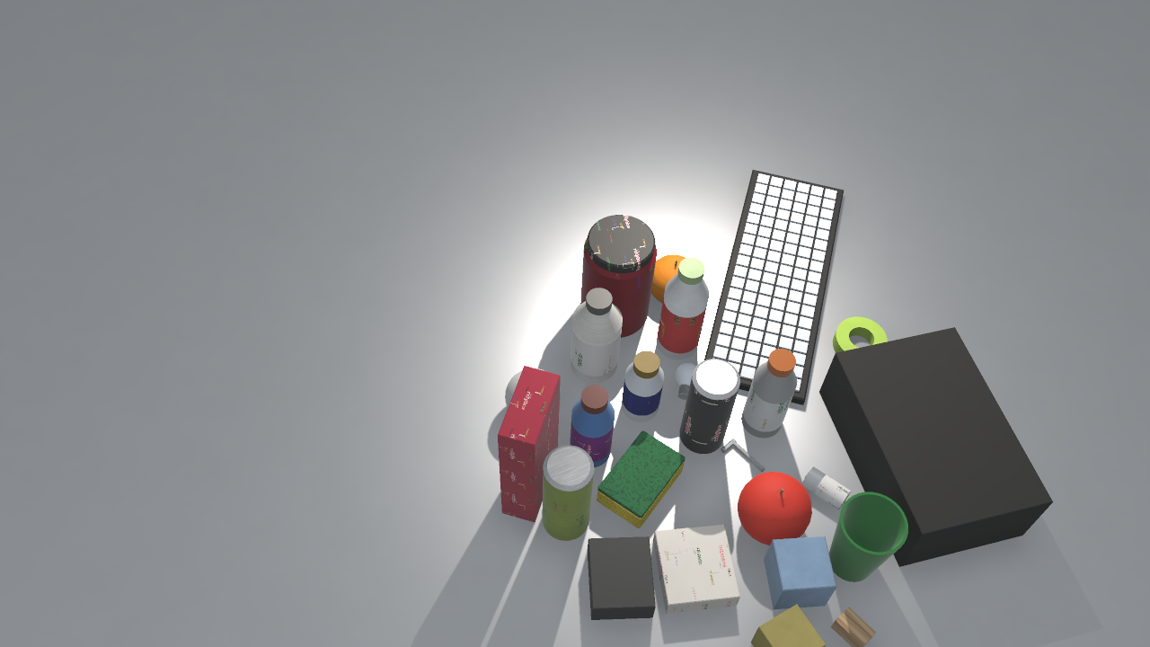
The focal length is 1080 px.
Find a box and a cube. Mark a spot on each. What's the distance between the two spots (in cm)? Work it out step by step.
Box: at (527, 441), depth ≈ 107.0 cm
Cube: at (800, 572), depth ≈ 113.4 cm
Offset in the image plane ≈ 31.9 cm
Depth offset = 113.4 - 107.0 = 6.4 cm
Distance = √(offset in the image plane² + depth offset²) = √(31.9² + 6.4²) = 32.5 cm
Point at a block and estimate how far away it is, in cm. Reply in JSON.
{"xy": [853, 628], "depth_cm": 113.9}
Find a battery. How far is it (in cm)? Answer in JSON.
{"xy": [826, 488], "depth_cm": 122.8}
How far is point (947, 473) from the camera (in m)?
1.171
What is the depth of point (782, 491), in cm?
115.8
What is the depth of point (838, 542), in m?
1.142
